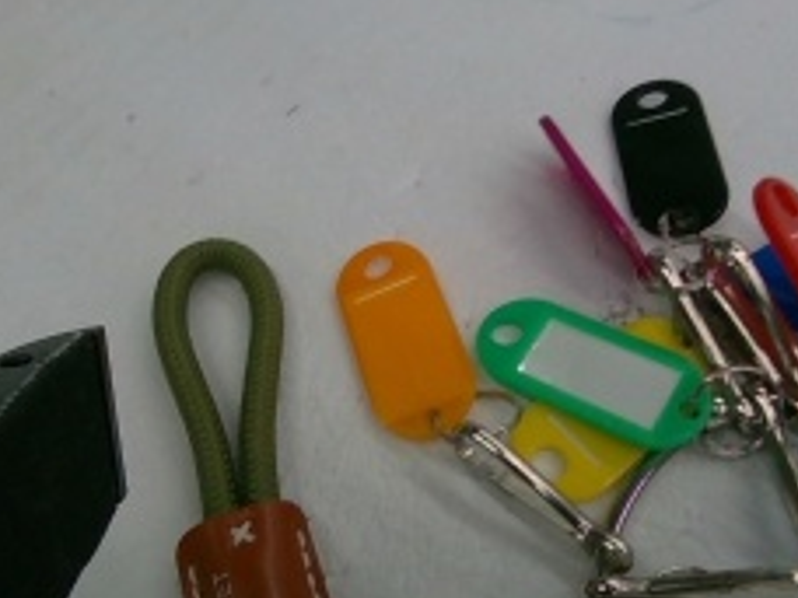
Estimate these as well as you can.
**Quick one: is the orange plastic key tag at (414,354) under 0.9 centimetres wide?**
No

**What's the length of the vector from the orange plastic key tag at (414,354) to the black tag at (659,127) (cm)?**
Around 8.6 centimetres.

